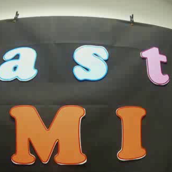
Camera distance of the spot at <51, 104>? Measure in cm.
about 90.4 cm

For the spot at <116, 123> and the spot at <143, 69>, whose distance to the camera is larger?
the spot at <143, 69>

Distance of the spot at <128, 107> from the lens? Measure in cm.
about 95.5 cm

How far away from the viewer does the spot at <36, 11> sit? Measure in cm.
about 191.2 cm

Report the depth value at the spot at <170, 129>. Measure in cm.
about 93.5 cm

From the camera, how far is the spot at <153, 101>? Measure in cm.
about 99.6 cm

